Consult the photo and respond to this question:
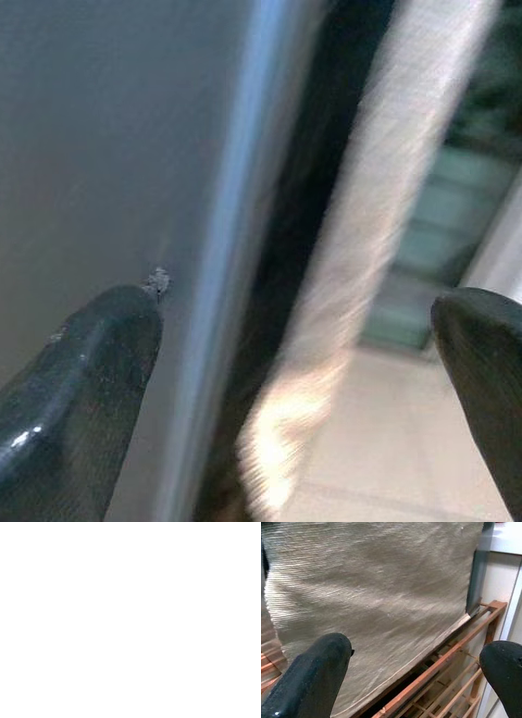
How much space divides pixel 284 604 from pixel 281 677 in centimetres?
12.4

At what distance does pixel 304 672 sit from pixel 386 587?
17.5cm

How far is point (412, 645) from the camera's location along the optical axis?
11.86 inches

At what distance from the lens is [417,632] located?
302mm

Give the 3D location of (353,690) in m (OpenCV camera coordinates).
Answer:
(-0.043, 0.080, 0.241)

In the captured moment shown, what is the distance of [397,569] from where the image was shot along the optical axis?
0.232 metres

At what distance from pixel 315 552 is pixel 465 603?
11.92 inches

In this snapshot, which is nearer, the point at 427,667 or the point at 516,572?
the point at 427,667

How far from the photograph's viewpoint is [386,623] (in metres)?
0.247

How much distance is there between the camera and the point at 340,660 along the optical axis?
0.090 metres

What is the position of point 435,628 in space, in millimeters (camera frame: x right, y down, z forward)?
(69, 13, 336)

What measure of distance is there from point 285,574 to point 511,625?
22.54 inches

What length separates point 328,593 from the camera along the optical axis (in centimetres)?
18.5

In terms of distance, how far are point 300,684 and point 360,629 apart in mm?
162

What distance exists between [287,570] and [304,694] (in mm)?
132

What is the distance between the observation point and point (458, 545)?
30.4cm

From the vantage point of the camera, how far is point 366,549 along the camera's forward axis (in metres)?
0.197

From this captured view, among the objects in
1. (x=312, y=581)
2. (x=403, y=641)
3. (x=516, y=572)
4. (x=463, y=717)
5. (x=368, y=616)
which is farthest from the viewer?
(x=463, y=717)

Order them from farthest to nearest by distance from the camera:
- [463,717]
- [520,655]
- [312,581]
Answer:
[463,717] → [312,581] → [520,655]

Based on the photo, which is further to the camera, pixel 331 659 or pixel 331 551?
pixel 331 551

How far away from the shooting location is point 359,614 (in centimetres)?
21.5

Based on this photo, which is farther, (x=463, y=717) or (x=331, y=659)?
(x=463, y=717)

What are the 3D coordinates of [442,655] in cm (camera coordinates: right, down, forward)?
(9.0, 6.4, 38.3)
